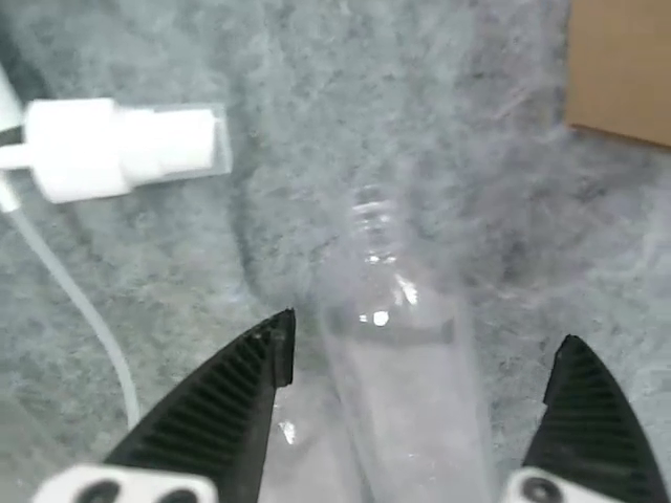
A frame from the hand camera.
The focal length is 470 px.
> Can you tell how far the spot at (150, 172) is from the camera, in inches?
~4.8 in.
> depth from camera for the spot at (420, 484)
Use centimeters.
~19.3 cm.
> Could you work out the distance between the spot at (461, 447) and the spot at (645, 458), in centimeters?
~11.7 cm.
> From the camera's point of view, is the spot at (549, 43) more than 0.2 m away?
No.
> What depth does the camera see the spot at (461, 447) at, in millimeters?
~190 mm.
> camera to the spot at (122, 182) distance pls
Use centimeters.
~12.1 cm.
